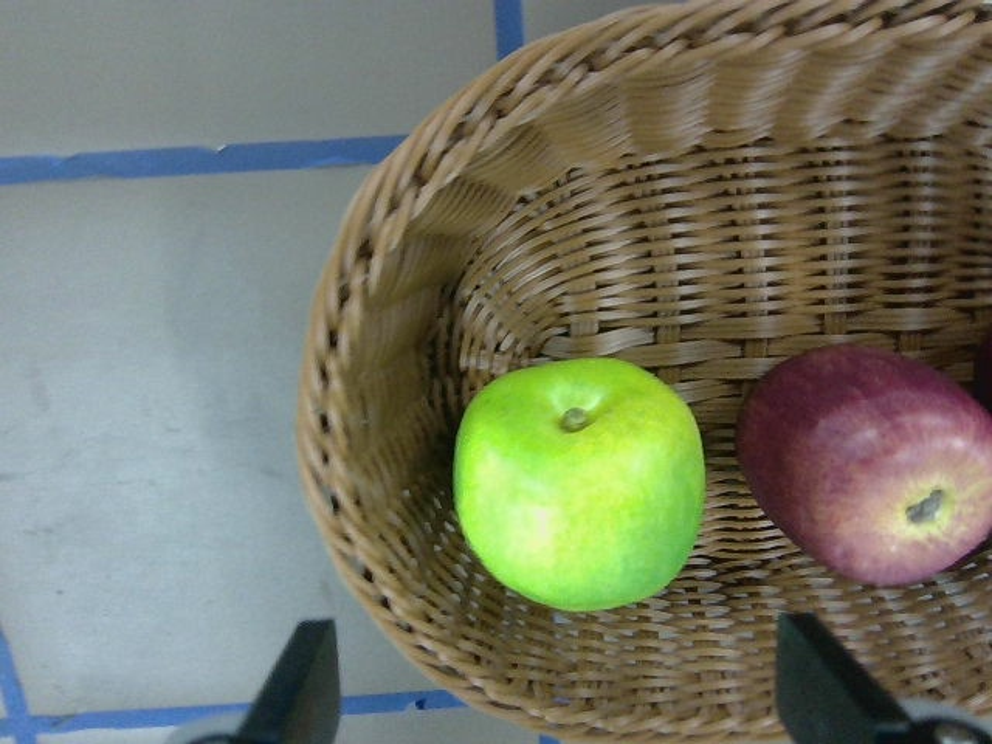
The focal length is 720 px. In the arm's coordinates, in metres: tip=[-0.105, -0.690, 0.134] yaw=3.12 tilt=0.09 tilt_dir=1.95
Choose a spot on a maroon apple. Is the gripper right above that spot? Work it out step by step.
Maroon apple: pixel (865, 448)
Where the gripper would land: (534, 537)
Offset right in the image ≈ 0.104 m
Offset up in the image ≈ 0.019 m
Image right, in the arm's axes = (cos(yaw), sin(yaw)) = (cos(3.12), sin(3.12)) = (-1.000, 0.022)
Image up, in the arm's axes = (-sin(yaw), cos(yaw)) = (-0.022, -1.000)
Move = offset right × image right + offset up × image up = 0.104 × (-1.000, 0.022) + 0.019 × (-0.022, -1.000) = (-0.104, -0.017) m
New position = tip + move = (-0.105, -0.690) + (-0.104, -0.017) = (-0.209, -0.707) m
Length of the move = √((-0.104)² + (-0.017)²) = 0.105 m
Lined up (within 0.02 m)? 0.105 ≥ 0.02, so no
